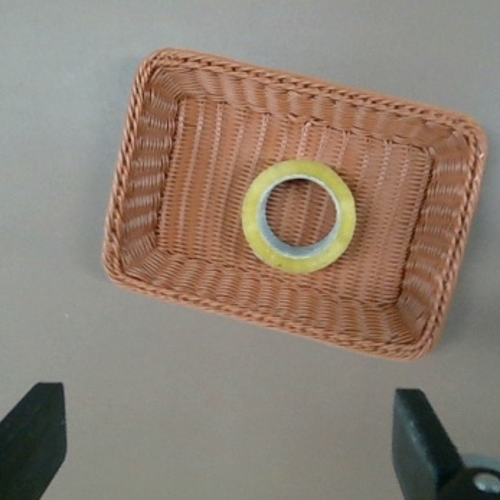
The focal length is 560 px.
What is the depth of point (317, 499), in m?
0.63
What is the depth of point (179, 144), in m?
0.60
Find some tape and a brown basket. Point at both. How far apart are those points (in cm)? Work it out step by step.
Tape: at (310, 258), depth ≈ 54.9 cm
Brown basket: at (211, 118), depth ≈ 59.9 cm
Gap in the image plane ≈ 17.7 cm
Depth gap = 59.9 - 54.9 = 5.0 cm
Distance = √(gap in the image plane² + depth gap²) = √(17.7² + 5.0²) = 18.4 cm
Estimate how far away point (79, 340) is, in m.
0.64
